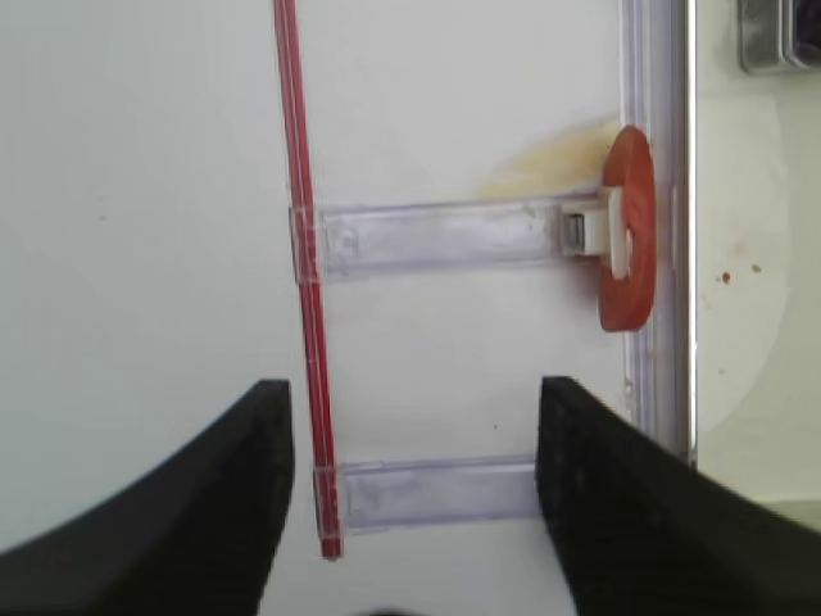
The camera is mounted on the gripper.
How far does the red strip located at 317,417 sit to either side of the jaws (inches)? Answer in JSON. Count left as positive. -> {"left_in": 1.9}
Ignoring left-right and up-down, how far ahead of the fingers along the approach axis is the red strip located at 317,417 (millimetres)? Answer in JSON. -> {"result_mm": 180}
